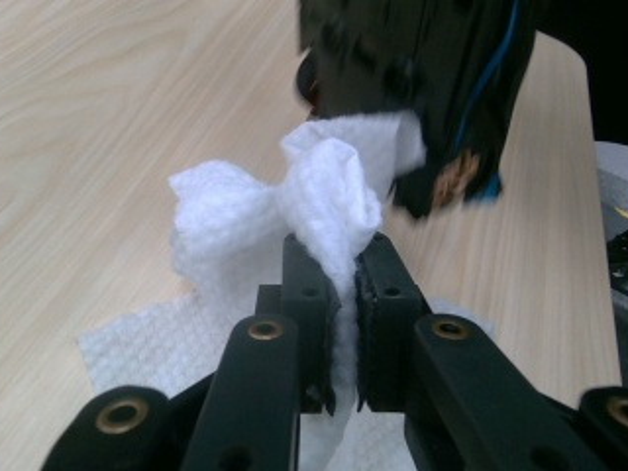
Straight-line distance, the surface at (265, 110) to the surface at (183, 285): 10.0 centimeters.
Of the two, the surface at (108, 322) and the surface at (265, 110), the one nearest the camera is the surface at (108, 322).
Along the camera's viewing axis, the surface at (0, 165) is 14.7 centimeters out.
